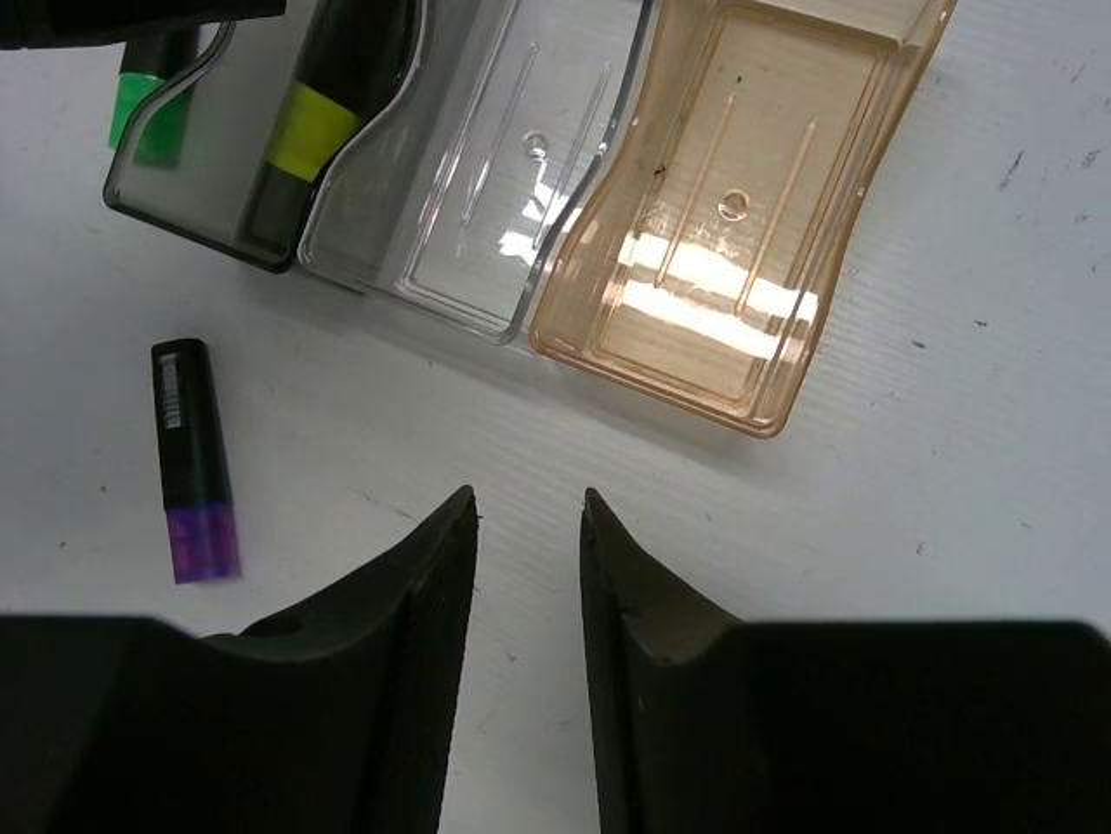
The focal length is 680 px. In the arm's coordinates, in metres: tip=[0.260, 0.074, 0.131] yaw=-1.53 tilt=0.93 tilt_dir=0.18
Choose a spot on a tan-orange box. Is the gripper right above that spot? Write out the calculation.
Tan-orange box: at (710, 228)
Where the gripper would land: (600, 479)
Error right in the image ~ 0.043 m
Error up in the image ~ 0.096 m
Image right, in the arm's axes = (cos(yaw), sin(yaw)) = (cos(-1.53), sin(-1.53)) = (0.041, -0.999)
Image up, in the arm's axes = (-sin(yaw), cos(yaw)) = (0.999, 0.041)
Move = error right * image right + error up * image up = 0.043 * (0.041, -0.999) + 0.096 * (0.999, 0.041) = (0.098, -0.039) m
Target = tip + move = (0.260, 0.074) + (0.098, -0.039) = (0.358, 0.035) m
Distance to move = sqrt(0.098**2 + (-0.039)**2) = 0.105 m
Lined up (within 0.02 m)? 0.105 >= 0.02, so no
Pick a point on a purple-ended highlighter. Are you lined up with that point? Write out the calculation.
Purple-ended highlighter: at (191, 463)
Where the gripper would land: (600, 479)
Error right in the image ~ -0.173 m
Error up in the image ~ 0.005 m
Image right, in the arm's axes = (cos(yaw), sin(yaw)) = (cos(-1.53), sin(-1.53)) = (0.041, -0.999)
Image up, in the arm's axes = (-sin(yaw), cos(yaw)) = (0.999, 0.041)
Move = error right * image right + error up * image up = -0.173 * (0.041, -0.999) + 0.005 * (0.999, 0.041) = (-0.002, 0.173) m
Target = tip + move = (0.260, 0.074) + (-0.002, 0.173) = (0.258, 0.247) m
Distance to move = sqrt((-0.002)**2 + 0.173**2) = 0.173 m
Lined up (within 0.02 m)? 0.173 >= 0.02, so no
